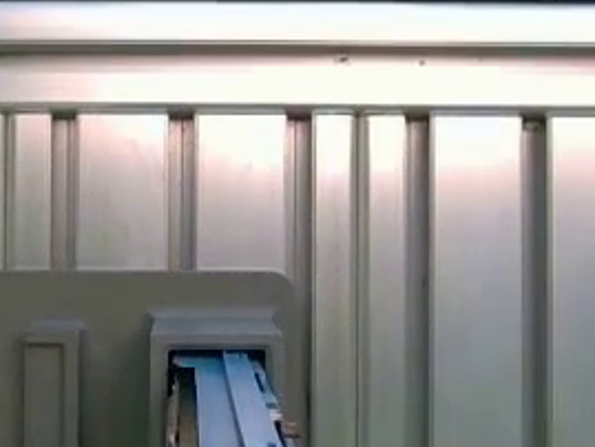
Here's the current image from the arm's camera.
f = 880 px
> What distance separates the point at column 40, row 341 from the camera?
around 27.2 cm
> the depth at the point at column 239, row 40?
around 29.3 cm
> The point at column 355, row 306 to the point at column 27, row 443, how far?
around 11.6 cm
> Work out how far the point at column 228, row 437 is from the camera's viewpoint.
around 18.2 cm
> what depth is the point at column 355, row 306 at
around 30.1 cm
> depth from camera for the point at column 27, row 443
around 27.2 cm
